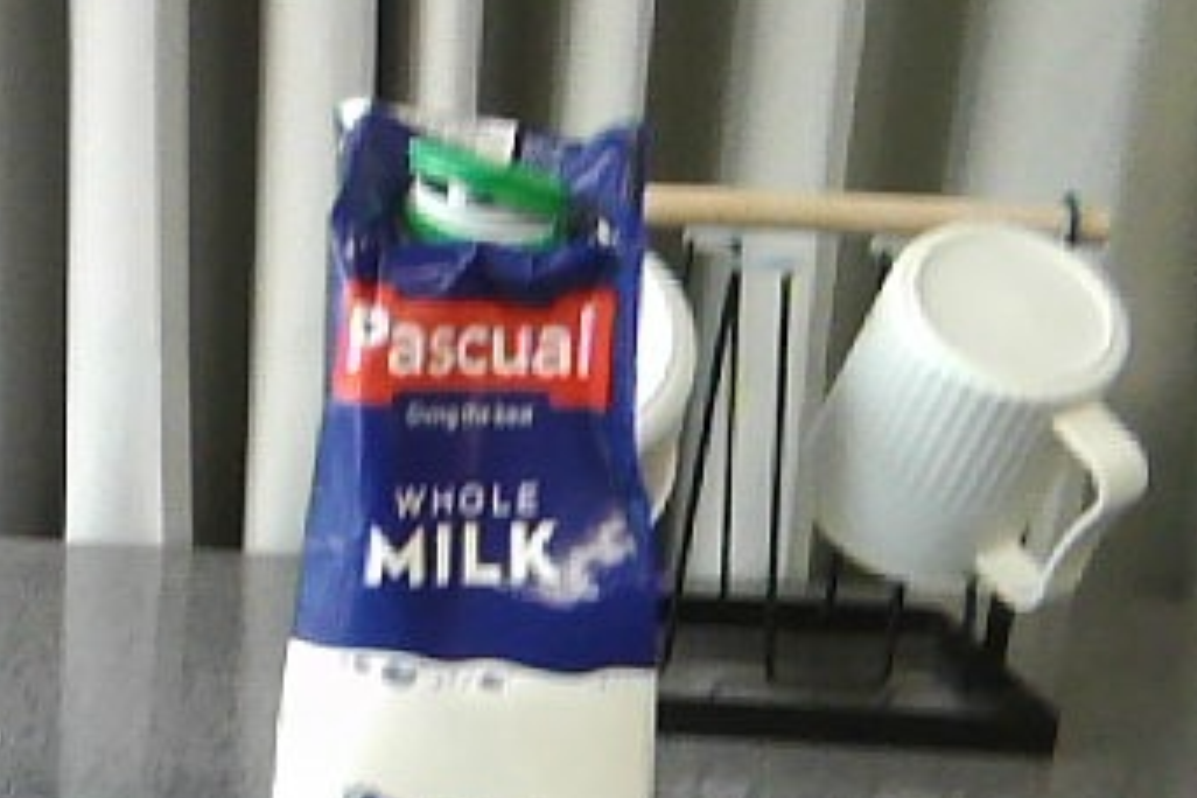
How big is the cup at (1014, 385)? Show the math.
Physical size ≈ 11.7 cm
Edge pixels: (915, 583), (1078, 258)
Apparent size = √((1078 − 915)² + (583 − 258)²) = 364 px
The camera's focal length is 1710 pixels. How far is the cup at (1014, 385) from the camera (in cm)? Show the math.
Distance from the camera = focal length × physical size ÷ apparent size = 1710 × 11.7 ÷ 364 = 55.0 cm
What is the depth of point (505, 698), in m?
0.303
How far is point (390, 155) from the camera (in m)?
0.319
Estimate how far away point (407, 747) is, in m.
0.305
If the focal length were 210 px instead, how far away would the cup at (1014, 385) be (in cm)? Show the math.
Distance from the camera = focal length × physical size ÷ apparent size = 210 × 11.7 ÷ 364 = 6.8 cm
